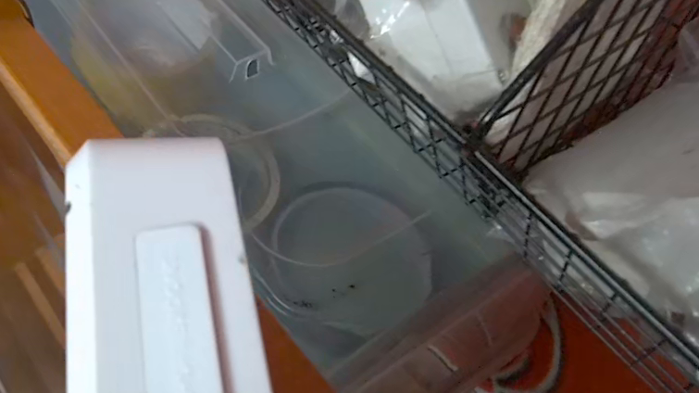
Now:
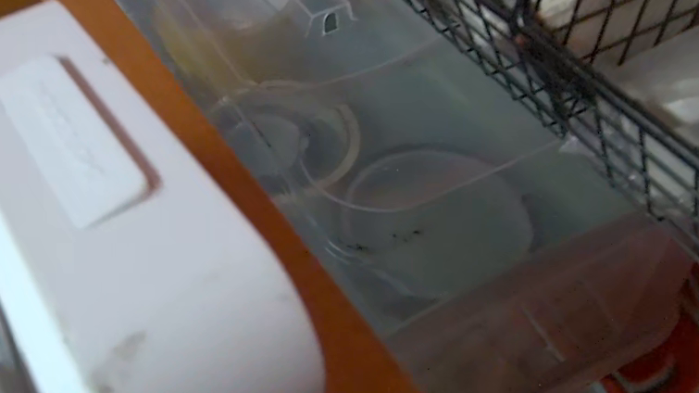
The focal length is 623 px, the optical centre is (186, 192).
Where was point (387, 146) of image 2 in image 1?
[305, 184]
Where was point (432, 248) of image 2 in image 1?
[364, 297]
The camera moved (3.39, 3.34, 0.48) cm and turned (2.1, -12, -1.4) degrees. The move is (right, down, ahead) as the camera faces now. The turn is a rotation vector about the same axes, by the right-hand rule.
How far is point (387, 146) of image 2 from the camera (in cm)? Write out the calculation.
In image 1: (305, 184)
Lens distortion: small
Without the rotation = (305, 184) rotated by (-2.1, 12, 1.4) degrees = (448, 212)
Parallax in y = 212 - 146 = 66 px
Pixels from centre = 212 - 192 = 20 px
Depth = (focal length × move down - pixels from centre × move ahead) / parallax = (623 × 3.34 - 20 × 0.48) / 66 = (2080.82 - 9.6) / 66 = 2071.22 / 66 = 31.4 cm
